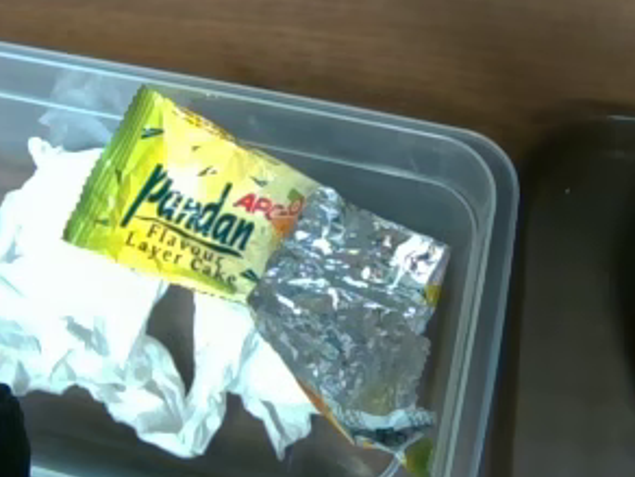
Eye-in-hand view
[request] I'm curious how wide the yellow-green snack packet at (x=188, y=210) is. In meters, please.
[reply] 0.065 m
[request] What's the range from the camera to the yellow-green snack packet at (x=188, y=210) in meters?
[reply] 0.241 m
